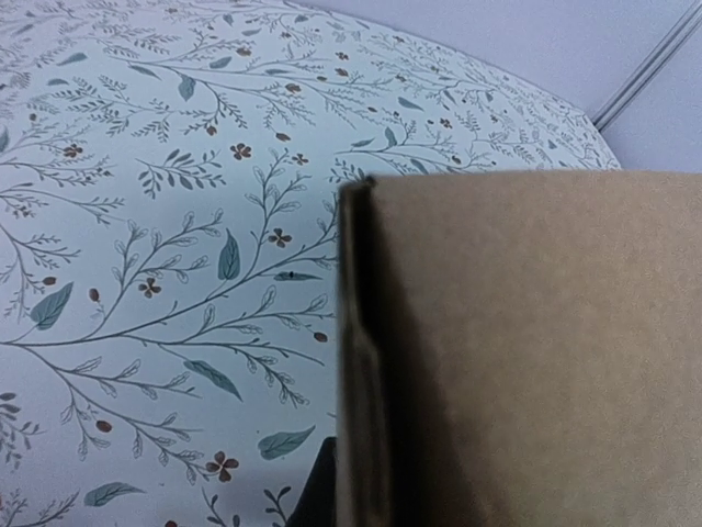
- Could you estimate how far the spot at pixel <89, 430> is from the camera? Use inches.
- 5 inches.
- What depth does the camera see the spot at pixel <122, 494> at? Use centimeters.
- 13 centimeters.
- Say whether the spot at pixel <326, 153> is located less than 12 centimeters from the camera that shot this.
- No.
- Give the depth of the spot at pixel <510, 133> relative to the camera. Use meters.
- 0.44 meters.
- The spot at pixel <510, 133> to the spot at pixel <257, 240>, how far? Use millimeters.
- 377 millimeters.
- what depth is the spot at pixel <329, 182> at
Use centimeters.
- 28 centimeters.
